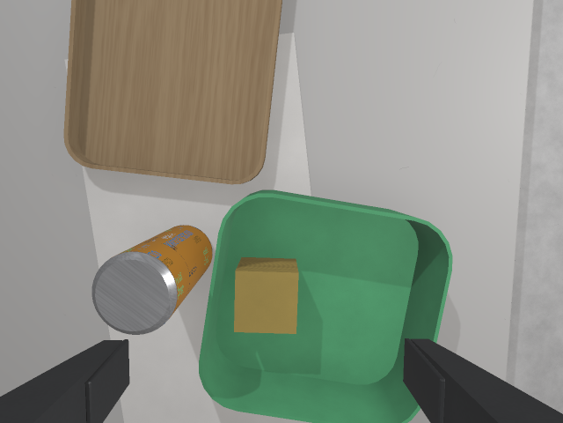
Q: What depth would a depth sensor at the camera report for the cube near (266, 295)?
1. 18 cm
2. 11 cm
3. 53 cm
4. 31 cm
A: 4
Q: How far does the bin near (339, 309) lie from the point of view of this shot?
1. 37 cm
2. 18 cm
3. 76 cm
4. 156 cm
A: 1
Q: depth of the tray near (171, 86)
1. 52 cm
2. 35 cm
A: 2
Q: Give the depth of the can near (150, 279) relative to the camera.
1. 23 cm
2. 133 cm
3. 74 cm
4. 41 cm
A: 1
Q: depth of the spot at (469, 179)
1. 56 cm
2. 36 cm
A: 2
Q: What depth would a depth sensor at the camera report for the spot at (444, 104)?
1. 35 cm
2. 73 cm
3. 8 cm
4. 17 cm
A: 1
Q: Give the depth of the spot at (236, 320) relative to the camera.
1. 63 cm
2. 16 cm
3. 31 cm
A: 3
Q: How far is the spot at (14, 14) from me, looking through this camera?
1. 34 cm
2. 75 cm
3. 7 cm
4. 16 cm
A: 1
